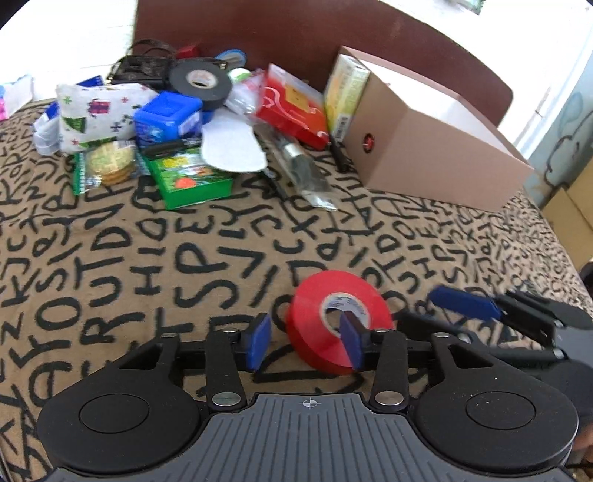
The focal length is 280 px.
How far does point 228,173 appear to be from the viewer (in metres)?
0.234

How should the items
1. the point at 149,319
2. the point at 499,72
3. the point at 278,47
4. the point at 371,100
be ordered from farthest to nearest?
the point at 499,72
the point at 278,47
the point at 371,100
the point at 149,319

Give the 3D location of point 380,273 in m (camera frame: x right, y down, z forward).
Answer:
(0.064, 0.019, 0.239)

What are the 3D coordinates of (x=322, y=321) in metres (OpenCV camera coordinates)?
(0.009, 0.043, 0.167)

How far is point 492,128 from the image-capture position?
1.349 ft

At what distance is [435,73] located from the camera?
44.6cm

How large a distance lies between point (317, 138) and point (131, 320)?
29.0 cm

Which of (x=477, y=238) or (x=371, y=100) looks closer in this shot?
(x=371, y=100)

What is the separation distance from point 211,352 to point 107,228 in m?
0.169

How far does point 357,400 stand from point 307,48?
1.665ft

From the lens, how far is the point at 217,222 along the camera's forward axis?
217 mm

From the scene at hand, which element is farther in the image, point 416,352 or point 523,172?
point 523,172

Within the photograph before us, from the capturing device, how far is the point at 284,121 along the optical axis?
1.002 feet

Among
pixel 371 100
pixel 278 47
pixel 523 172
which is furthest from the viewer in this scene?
pixel 278 47

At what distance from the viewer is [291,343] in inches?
6.79

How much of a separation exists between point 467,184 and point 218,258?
1.143ft

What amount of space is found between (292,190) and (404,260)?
0.133m

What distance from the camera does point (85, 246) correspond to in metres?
0.163

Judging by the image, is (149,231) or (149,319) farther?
(149,231)

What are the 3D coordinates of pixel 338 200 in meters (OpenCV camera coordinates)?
(0.031, -0.054, 0.283)

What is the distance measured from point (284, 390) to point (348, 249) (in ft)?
0.446

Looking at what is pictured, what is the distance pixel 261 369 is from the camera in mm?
155

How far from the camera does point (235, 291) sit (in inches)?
7.29
